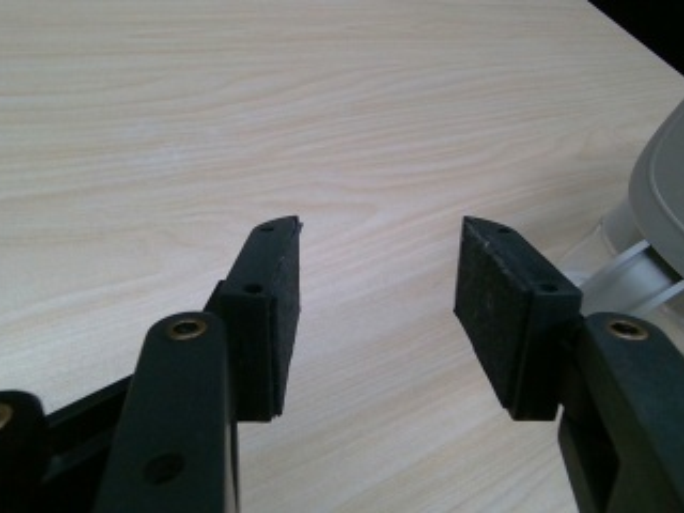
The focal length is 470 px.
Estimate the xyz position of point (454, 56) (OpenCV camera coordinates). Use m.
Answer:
(0.102, -0.181, 0.418)

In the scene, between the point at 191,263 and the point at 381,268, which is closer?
the point at 191,263

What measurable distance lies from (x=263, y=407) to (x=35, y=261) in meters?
0.171

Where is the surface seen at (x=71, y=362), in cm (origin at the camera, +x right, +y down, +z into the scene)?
(-10.7, 4.2, 18.4)

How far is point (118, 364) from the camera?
18.8 cm

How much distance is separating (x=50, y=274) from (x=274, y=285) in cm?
16.5

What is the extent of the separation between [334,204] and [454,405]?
12.8 cm

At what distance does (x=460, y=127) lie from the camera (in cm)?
35.2

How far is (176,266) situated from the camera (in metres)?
0.221

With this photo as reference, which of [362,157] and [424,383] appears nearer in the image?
[424,383]

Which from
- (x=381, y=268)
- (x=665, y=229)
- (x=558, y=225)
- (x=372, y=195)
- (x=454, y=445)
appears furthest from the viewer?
(x=558, y=225)

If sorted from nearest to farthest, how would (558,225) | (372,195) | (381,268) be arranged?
(381,268)
(372,195)
(558,225)

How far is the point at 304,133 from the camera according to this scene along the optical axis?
301 millimetres

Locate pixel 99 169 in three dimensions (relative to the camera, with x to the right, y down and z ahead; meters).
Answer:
(-0.126, -0.045, 0.242)

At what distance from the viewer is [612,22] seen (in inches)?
23.30

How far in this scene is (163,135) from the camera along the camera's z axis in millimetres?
268

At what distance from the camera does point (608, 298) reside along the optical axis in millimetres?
179

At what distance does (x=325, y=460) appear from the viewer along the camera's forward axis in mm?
186

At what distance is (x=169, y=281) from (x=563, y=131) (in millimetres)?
341

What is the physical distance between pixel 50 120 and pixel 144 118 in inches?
1.87

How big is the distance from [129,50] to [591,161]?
0.355 metres

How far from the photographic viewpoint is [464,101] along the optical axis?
37.6 cm

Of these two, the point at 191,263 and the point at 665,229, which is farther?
the point at 191,263
